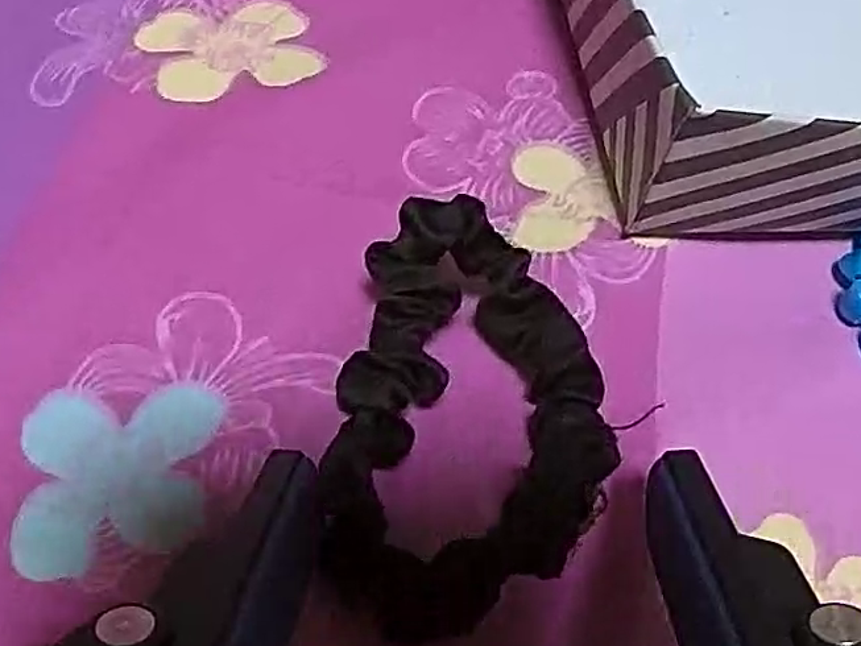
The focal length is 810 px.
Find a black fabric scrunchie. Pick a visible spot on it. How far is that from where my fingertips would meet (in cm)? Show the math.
Where the fingertips would meet: pixel (486, 473), depth ≈ 13.1 cm
Black fabric scrunchie: pixel (417, 599), depth ≈ 11.2 cm
Ahead = object depth - fingertip depth = 11.2 - 13.1 = -1.9 cm
Right of the fingertips ≈ -1.0 cm
Down from the fingertips ≈ 1.5 cm
Straight-line distance = √(ahead² + right² + down²) = √((-1.9)² + (-1.0)² + 1.5²) = 2.6 cm
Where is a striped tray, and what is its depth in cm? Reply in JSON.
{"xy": [687, 170], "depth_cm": 14.2}
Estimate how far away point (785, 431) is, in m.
0.15
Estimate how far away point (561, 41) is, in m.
0.19
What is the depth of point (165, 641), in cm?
7.2
